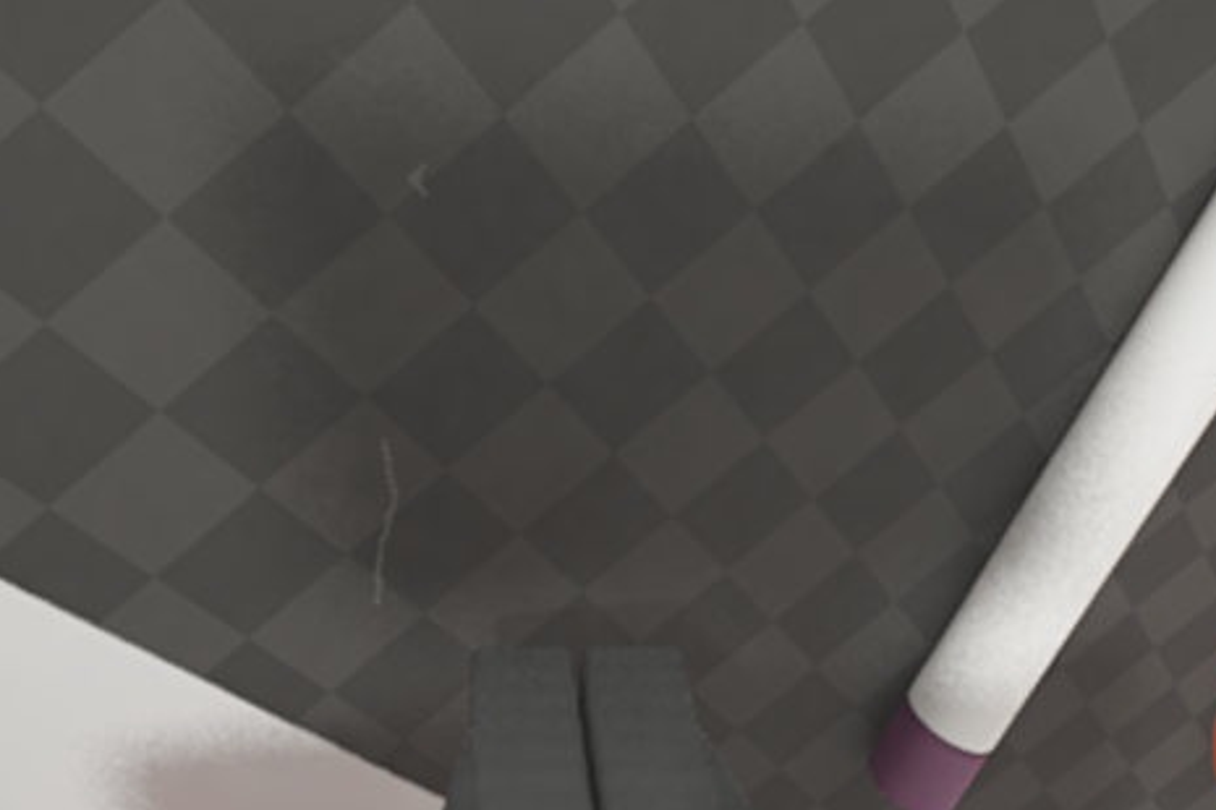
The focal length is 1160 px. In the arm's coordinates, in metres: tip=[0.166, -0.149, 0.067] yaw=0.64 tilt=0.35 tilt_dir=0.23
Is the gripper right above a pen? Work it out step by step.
Pen: at (1104, 474)
Spot straight below the gripper: (523, 586)
Gap right in the picture ≈ 0.060 m
Gap up in the picture ≈ 0.004 m
Picture right, in the arm's axes = (cos(yaw), sin(yaw)) = (cos(0.64), sin(0.64)) = (0.802, 0.597)
Picture up, in the arm's axes = (-sin(yaw), cos(yaw)) = (-0.597, 0.802)
Move = gap right * picture right + gap up * picture up = 0.060 * (0.802, 0.597) + 0.004 * (-0.597, 0.802) = (0.046, 0.039) m
Target = tip + move = (0.166, -0.149) + (0.046, 0.039) = (0.212, -0.110) m
Distance to move = sqrt(0.046^2 + 0.039^2) = 0.060 m
Lined up (within 0.02 m)? 0.060 >= 0.02, so no
